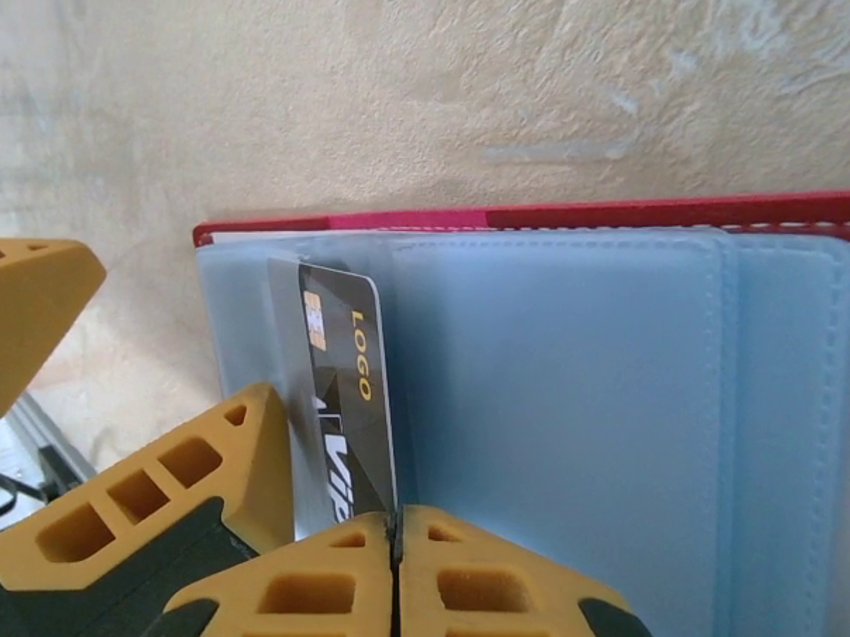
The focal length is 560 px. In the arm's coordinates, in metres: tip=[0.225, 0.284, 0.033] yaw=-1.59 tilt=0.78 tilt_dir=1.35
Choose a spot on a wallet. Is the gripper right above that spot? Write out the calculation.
Wallet: at (619, 398)
Spot straight below the gripper: (450, 501)
Offset right in the picture: about 0.029 m
Offset up in the picture: about 0.031 m
Picture right, in the arm's axes = (cos(yaw), sin(yaw)) = (cos(-1.59), sin(-1.59)) = (-0.019, -1.000)
Picture up, in the arm's axes = (-sin(yaw), cos(yaw)) = (1.000, -0.019)
Move = offset right * picture right + offset up * picture up = 0.029 * (-0.019, -1.000) + 0.031 * (1.000, -0.019) = (0.030, -0.030) m
New position = tip + move = (0.225, 0.284) + (0.030, -0.030) = (0.255, 0.254) m
Length of the move = sqrt(0.030^2 + (-0.030)^2) = 0.042 m
Lined up (within 0.02 m)? 0.042 >= 0.02, so no
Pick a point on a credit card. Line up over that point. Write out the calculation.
Credit card: at (340, 302)
Spot straight below the gripper: (450, 501)
Offset right in the picture: about -0.019 m
Offset up in the picture: about 0.037 m
Picture right, in the arm's axes = (cos(yaw), sin(yaw)) = (cos(-1.59), sin(-1.59)) = (-0.019, -1.000)
Picture up, in the arm's axes = (-sin(yaw), cos(yaw)) = (1.000, -0.019)
Move = offset right * picture right + offset up * picture up = -0.019 * (-0.019, -1.000) + 0.037 * (1.000, -0.019) = (0.037, 0.018) m
New position = tip + move = (0.225, 0.284) + (0.037, 0.018) = (0.262, 0.302) m
Length of the move = sqrt(0.037^2 + 0.018^2) = 0.041 m
Lined up already (within 0.02 m)? 0.041 >= 0.02, so no
